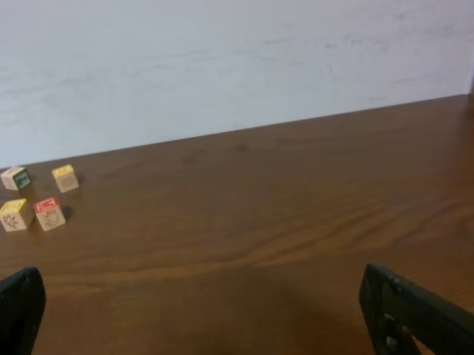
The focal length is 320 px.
Question: Give me the side offset to the block at pixel x=50, y=216, measured from the fingertips. I need it in meters.
Answer: For the block at pixel x=50, y=216: 0.190 m left.

Question: From where this photo was taken, how far away is the block at pixel x=50, y=216 in meters?
Answer: I'd say 0.415 m.

